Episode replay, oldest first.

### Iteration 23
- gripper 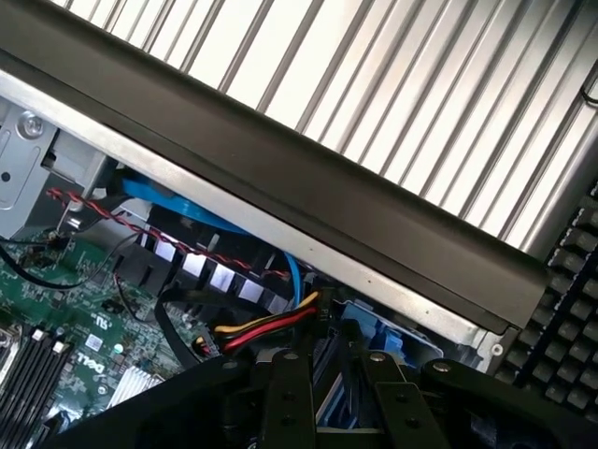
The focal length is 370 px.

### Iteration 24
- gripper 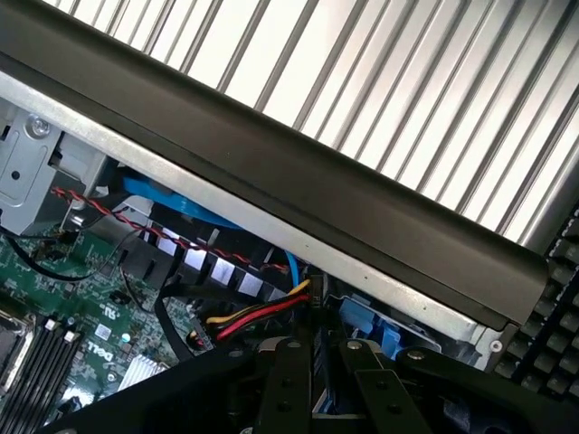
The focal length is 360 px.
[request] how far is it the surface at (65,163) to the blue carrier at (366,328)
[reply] 21.9 cm
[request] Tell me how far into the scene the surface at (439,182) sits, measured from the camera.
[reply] 31.9 cm
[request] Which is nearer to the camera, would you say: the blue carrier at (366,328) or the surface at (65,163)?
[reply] The blue carrier at (366,328)
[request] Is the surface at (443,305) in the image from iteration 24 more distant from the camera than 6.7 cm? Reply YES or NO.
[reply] YES
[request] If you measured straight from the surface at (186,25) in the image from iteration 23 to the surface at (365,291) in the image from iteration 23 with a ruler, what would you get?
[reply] 30.3 cm
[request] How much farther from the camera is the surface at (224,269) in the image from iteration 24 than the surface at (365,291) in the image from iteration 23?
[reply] 7.3 cm
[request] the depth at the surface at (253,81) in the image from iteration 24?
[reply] 32.8 cm
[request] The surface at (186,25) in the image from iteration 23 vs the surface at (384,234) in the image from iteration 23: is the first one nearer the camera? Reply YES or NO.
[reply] NO
